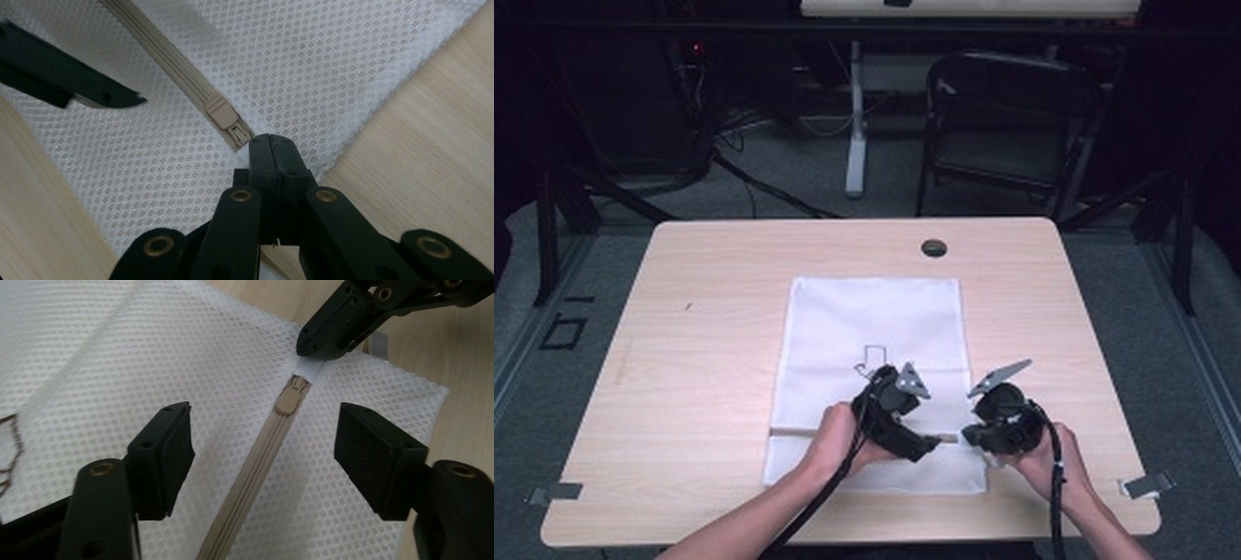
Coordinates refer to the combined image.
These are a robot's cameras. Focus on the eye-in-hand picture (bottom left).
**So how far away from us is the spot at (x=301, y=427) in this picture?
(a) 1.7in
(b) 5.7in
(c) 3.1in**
b

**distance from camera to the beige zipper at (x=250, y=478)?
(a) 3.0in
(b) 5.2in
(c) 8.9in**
b

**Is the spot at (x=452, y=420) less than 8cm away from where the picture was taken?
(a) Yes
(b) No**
b

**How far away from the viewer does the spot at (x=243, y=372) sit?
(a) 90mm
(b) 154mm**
b

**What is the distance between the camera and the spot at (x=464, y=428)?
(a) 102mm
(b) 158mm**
b

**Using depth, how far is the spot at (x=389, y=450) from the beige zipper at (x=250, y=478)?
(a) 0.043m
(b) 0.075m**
b

